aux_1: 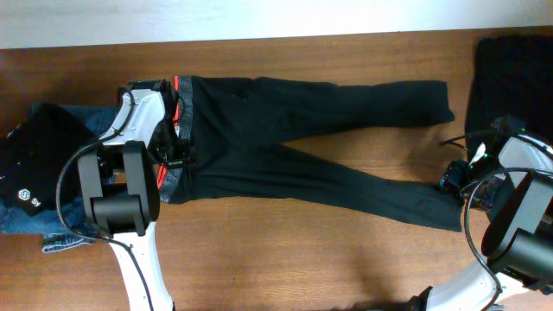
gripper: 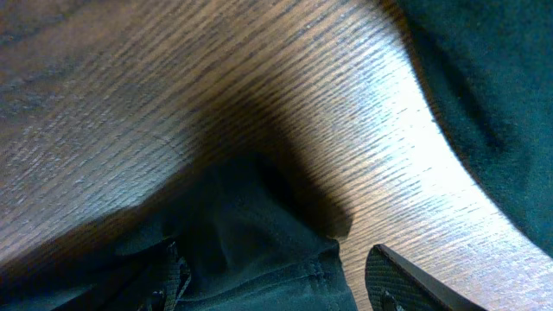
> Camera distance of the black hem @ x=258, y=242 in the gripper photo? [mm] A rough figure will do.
94
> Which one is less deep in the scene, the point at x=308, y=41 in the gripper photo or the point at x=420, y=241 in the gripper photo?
point at x=308, y=41 in the gripper photo
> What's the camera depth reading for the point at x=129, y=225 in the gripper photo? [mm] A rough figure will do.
102
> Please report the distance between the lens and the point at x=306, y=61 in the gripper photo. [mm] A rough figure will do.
73
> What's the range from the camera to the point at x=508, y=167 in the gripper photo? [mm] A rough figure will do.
81
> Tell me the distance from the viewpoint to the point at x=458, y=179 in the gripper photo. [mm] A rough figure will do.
93
